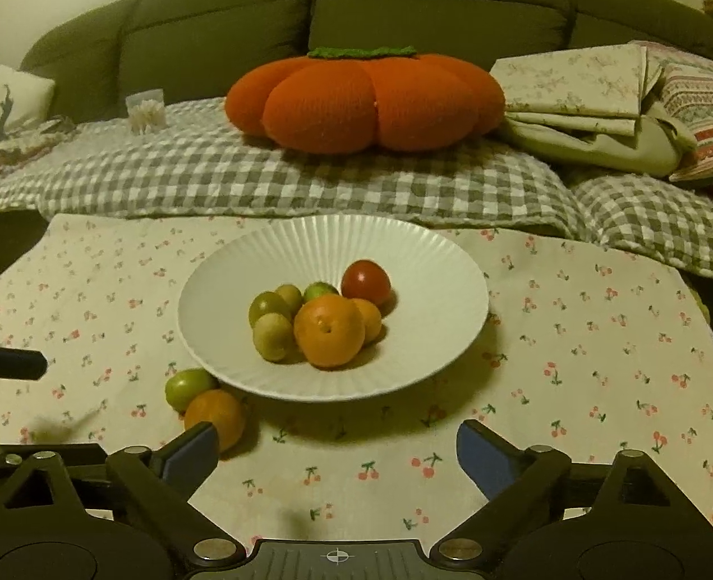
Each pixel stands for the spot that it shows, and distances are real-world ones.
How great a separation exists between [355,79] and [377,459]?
14.90 inches

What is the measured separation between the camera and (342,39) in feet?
2.752

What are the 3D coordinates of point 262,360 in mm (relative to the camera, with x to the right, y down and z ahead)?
(-56, 42, 245)

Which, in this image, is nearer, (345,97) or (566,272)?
(566,272)

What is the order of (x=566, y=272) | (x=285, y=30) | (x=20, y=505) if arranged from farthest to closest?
1. (x=285, y=30)
2. (x=566, y=272)
3. (x=20, y=505)

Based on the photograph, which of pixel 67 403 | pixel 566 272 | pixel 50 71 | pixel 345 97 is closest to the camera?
pixel 67 403

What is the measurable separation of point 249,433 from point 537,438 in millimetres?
168

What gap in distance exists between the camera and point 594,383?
24.7 centimetres

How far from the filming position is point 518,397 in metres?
0.244

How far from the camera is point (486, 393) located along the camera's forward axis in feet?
0.811

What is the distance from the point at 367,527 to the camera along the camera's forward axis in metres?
0.177

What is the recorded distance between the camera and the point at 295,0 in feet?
2.706

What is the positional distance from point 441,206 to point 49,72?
4.375 ft

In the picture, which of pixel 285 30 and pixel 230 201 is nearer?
pixel 230 201

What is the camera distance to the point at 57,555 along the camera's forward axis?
0.041m

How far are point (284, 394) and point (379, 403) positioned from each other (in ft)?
0.228

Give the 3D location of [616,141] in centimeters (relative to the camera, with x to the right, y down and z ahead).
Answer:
(34.8, -20.6, 45.9)

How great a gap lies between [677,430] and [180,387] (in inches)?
12.68

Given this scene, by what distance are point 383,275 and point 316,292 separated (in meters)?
0.049

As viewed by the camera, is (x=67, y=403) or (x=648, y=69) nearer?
(x=67, y=403)

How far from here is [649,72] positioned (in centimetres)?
45.4

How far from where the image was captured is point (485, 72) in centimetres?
47.4

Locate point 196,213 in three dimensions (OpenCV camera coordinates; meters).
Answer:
(-0.185, -0.092, 0.458)
